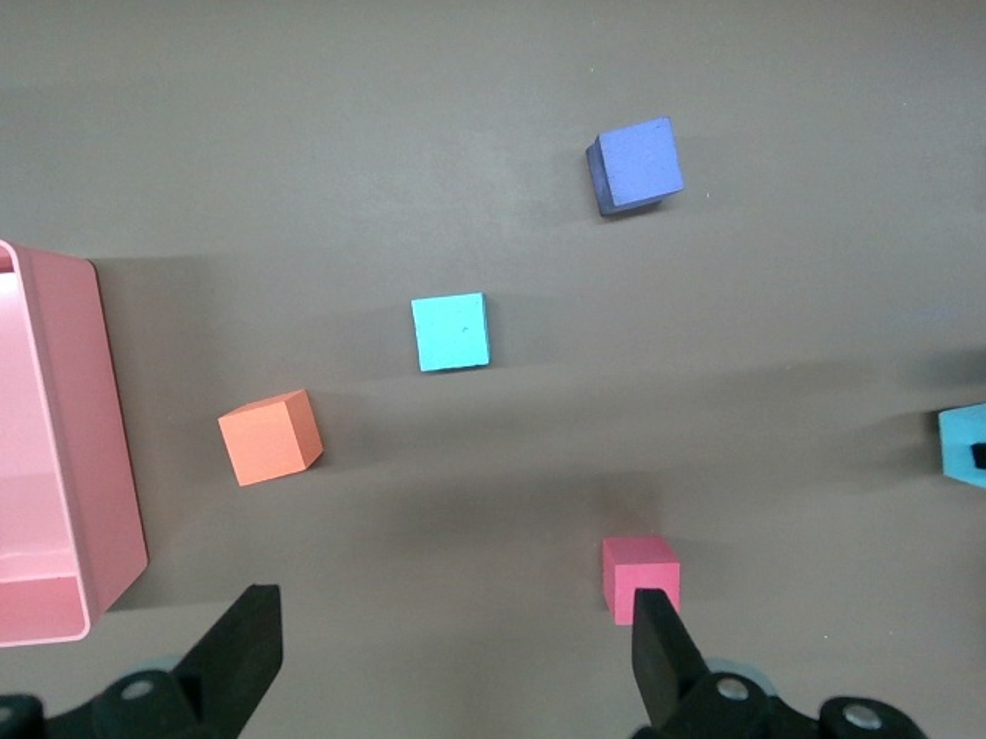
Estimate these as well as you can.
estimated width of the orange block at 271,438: 78 millimetres
